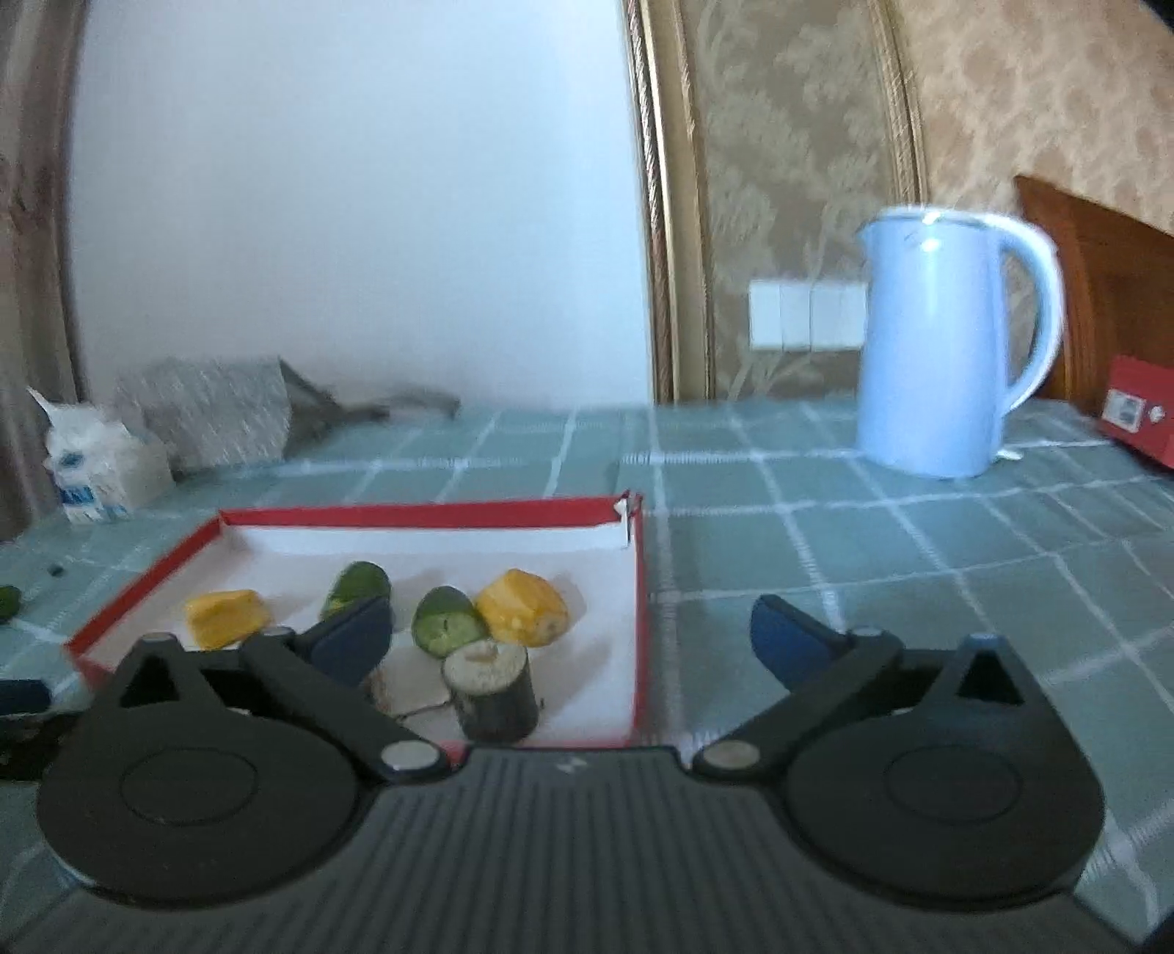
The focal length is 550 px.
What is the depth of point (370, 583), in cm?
26.9
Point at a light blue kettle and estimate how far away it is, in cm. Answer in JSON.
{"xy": [935, 392], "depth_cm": 38.3}
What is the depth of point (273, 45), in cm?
63.1
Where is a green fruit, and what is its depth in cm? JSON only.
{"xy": [446, 621], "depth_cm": 24.4}
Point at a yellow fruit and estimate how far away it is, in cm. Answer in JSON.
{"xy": [523, 610], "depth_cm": 25.2}
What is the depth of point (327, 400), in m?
0.641
